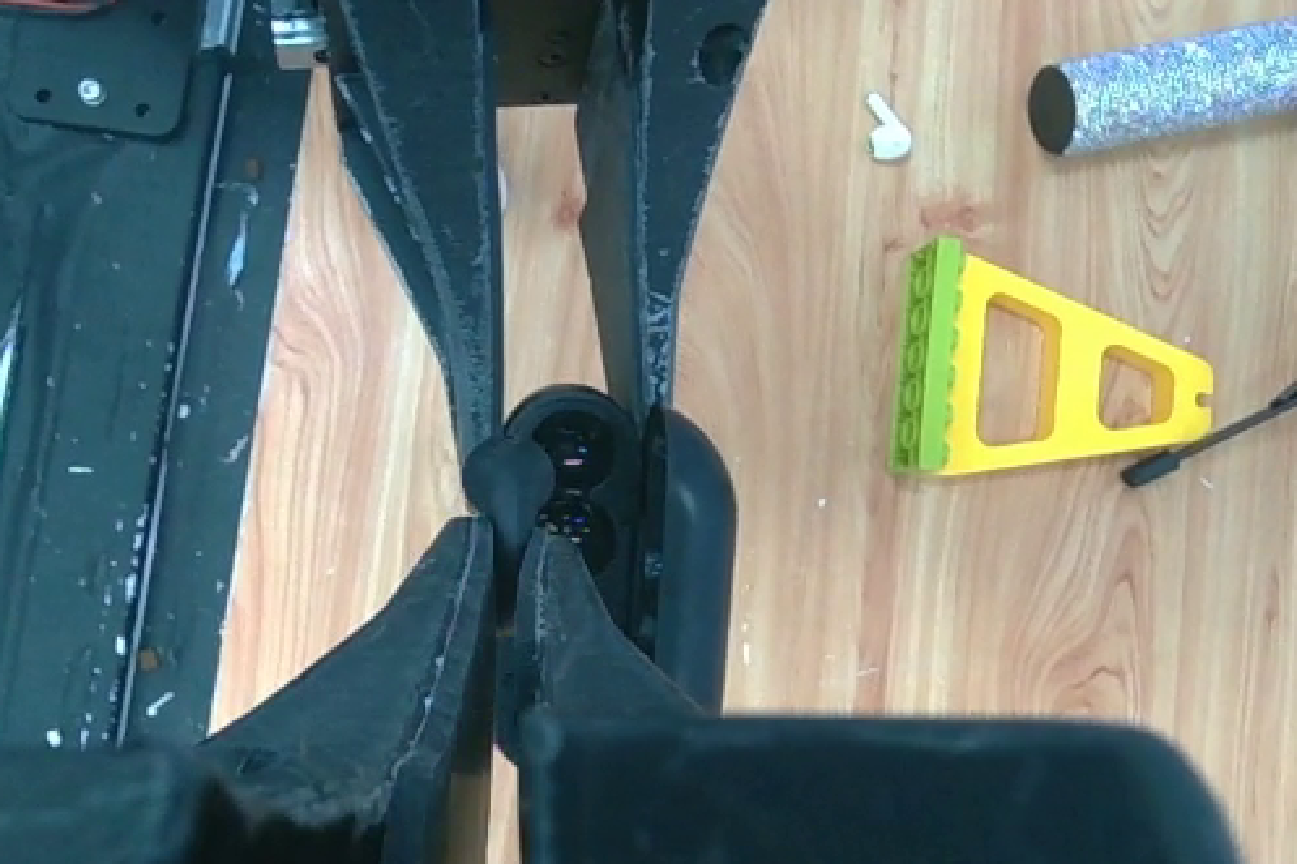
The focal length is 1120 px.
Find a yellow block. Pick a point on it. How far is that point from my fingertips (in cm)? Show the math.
Where the fingertips would meet: pixel (510, 557), depth ≈ 14.9 cm
Yellow block: pixel (961, 285), depth ≈ 46.7 cm
Forward = object depth − fingertip depth = 46.7 − 14.9 = 31.8 cm
Right of the fingertips ≈ 17.6 cm
Down from the fingertips ≈ -7.5 cm
Straight-line distance = √(forward² + right² + down²) = √(31.8² + 17.6² + (-7.5)²) = 37.1 cm
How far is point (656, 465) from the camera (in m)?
0.18
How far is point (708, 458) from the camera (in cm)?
17.4
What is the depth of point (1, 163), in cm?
45.2
